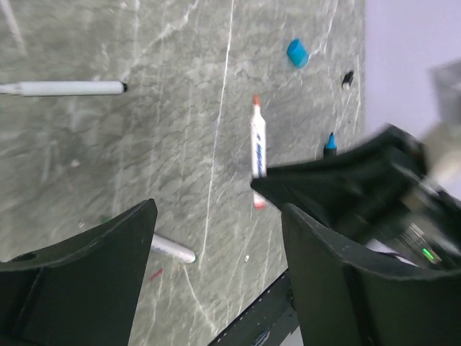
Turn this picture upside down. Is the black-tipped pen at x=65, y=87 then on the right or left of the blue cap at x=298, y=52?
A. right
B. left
A.
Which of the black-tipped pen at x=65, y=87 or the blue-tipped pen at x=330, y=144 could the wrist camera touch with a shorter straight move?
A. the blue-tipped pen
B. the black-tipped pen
B.
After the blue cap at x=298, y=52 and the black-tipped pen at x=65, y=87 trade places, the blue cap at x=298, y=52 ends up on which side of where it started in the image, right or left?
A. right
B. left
B.
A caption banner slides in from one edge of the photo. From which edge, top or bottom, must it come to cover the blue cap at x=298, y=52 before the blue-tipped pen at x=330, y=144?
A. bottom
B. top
B.
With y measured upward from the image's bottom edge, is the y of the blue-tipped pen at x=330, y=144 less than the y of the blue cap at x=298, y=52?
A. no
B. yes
B.
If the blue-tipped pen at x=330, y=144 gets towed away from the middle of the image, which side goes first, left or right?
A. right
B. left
A.
